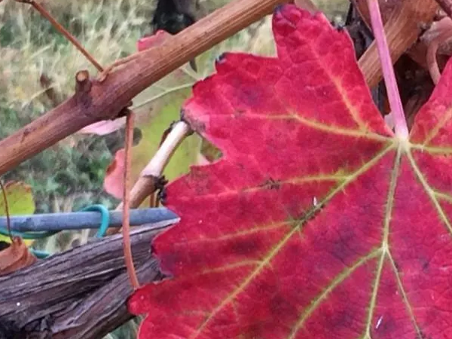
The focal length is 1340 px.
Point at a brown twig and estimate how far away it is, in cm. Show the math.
Location: (126, 202)
Opposite edges: (129, 108), (135, 288)
Apparent size = √((135 − 129)² + (288 − 108)²) = 180 px
Real size ≈ 5.5 cm
Depth = focal length × real size / apparent size = 1340 × 5.5 / 180 = 40.9 cm
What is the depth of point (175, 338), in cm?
35.5
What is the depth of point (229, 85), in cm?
35.1
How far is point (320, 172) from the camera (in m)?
0.362
